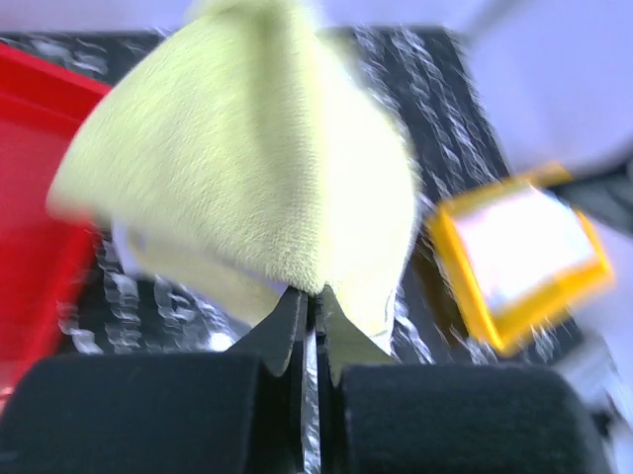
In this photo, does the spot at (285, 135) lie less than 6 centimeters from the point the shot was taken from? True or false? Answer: false
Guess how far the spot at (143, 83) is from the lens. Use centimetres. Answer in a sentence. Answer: From the lens, the spot at (143, 83) is about 15.2 centimeters away.
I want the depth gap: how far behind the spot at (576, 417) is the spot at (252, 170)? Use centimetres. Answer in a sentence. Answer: Taking the spot at (576, 417) as the reference, the spot at (252, 170) is farther away by 11.3 centimeters.
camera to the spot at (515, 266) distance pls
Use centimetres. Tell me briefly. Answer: The spot at (515, 266) sits 66.3 centimeters from the camera.
